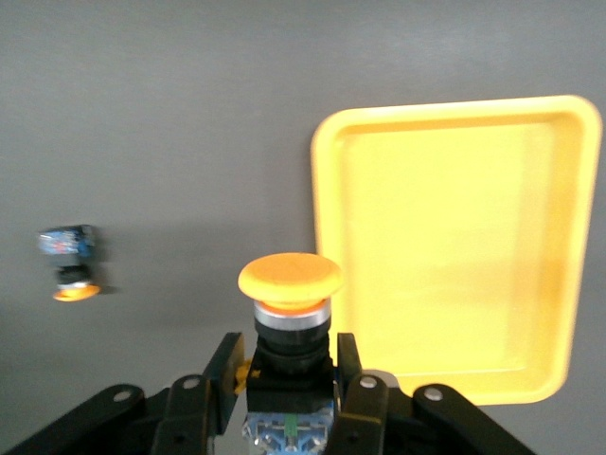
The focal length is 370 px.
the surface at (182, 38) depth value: 13.7 inches
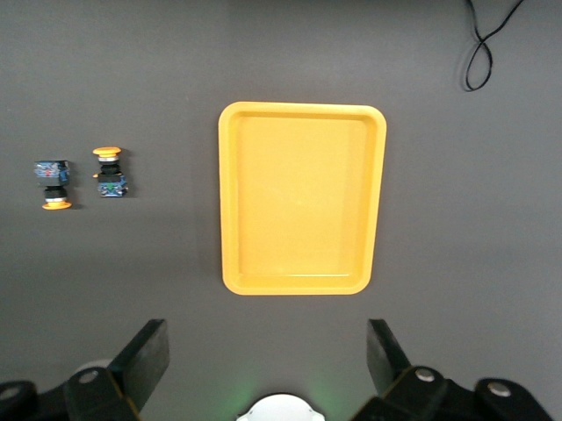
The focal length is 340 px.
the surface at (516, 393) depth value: 3.6 inches
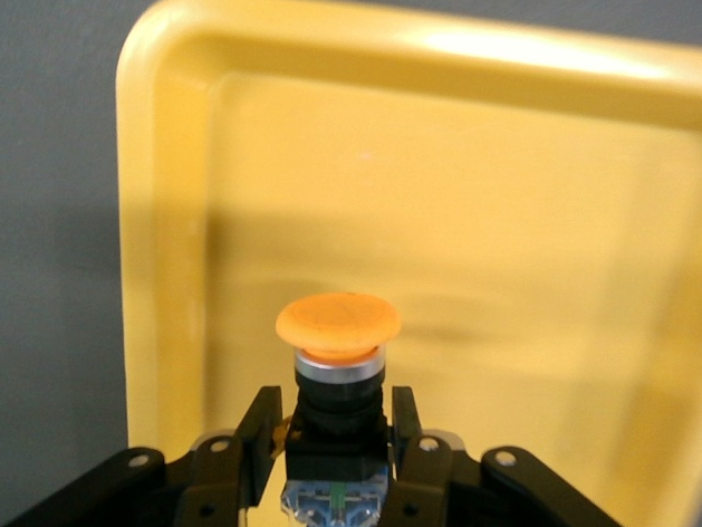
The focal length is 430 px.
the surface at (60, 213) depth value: 8.1 inches
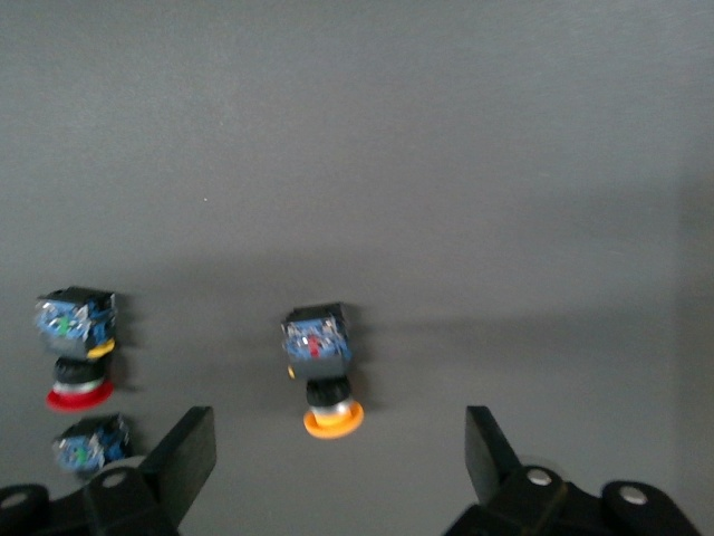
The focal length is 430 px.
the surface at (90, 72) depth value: 10.2 inches
